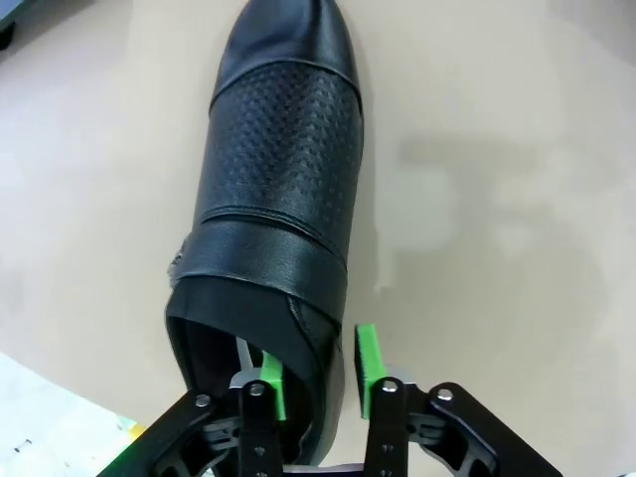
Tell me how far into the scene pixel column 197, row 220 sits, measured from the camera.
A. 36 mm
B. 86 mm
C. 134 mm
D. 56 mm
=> C.
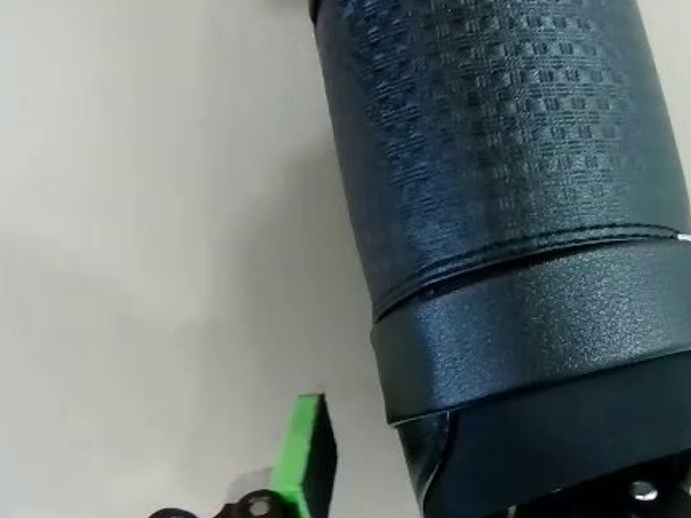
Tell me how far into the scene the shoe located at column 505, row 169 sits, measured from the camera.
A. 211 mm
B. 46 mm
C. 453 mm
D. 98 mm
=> D.
